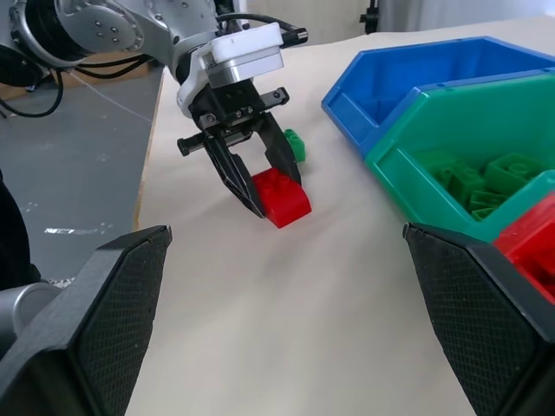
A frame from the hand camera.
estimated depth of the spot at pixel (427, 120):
24.7 cm
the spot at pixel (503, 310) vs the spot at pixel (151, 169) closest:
the spot at pixel (503, 310)
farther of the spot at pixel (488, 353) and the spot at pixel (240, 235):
the spot at pixel (240, 235)
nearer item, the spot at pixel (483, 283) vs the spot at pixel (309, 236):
the spot at pixel (483, 283)
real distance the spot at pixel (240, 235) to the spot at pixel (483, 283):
19.8 cm
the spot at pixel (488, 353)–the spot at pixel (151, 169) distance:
32.6 cm
